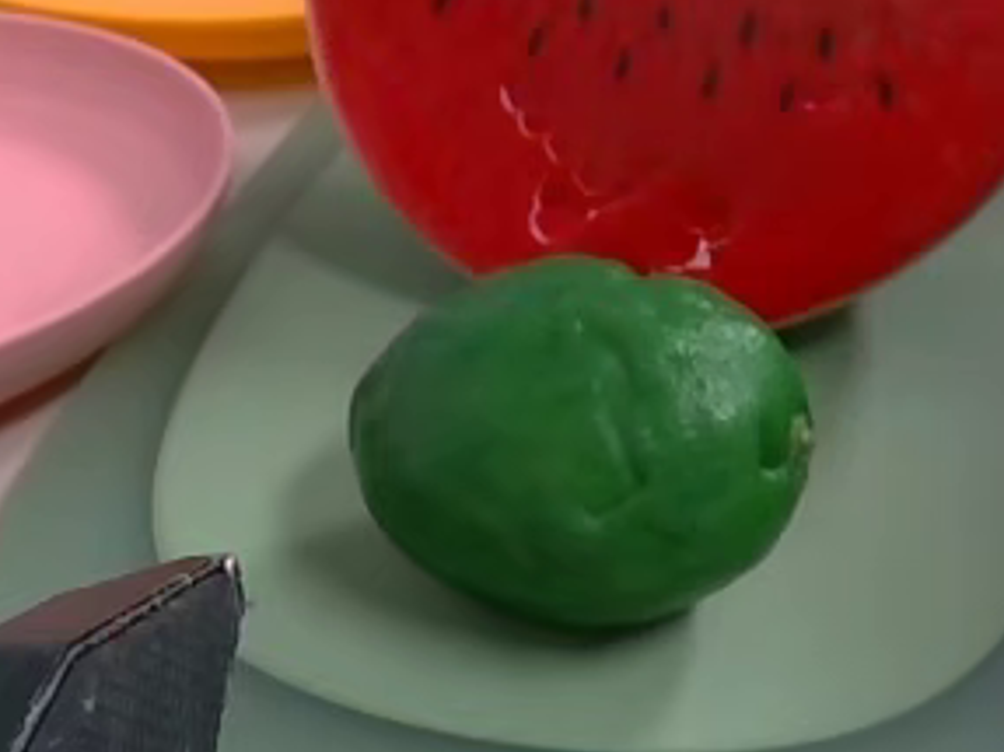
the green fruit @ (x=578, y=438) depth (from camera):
18.1cm.
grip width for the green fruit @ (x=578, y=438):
6.7cm.
